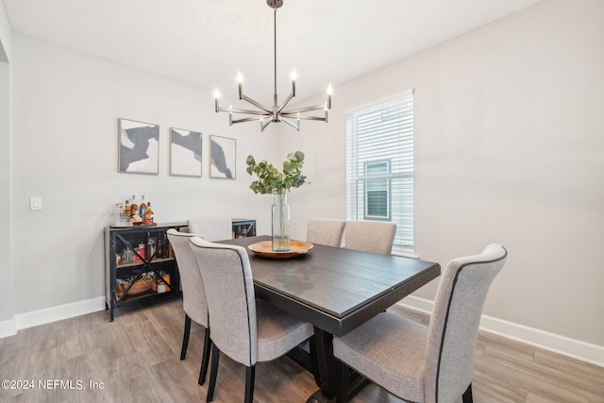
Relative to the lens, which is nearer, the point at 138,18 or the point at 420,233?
the point at 138,18

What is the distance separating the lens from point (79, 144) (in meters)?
2.63

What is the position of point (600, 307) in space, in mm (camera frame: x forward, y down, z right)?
(1834, 738, 2084)

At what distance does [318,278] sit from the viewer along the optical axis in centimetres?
140

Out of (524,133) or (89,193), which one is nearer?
(524,133)

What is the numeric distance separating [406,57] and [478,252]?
2087 mm

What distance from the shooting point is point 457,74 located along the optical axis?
2.46 m

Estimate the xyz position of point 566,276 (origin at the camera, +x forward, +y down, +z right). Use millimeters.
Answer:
(1958, 555, 1972)

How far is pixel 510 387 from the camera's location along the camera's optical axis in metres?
1.59

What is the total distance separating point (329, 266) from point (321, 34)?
2054 mm

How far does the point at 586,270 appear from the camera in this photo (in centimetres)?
189

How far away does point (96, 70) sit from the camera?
273cm

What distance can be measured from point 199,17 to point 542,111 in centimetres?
281

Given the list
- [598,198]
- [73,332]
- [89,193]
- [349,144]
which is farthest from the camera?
[349,144]

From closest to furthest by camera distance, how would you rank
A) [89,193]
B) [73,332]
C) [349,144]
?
[73,332]
[89,193]
[349,144]

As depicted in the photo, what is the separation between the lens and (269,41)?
2467 mm

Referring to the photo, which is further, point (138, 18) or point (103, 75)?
point (103, 75)

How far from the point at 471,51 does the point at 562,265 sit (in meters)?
1.93

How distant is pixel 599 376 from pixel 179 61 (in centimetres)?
434

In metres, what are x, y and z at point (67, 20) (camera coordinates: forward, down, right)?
(2.19, -1.51, -1.95)

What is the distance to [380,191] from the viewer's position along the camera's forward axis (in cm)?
309

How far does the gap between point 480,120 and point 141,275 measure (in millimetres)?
3633

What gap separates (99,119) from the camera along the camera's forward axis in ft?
8.99
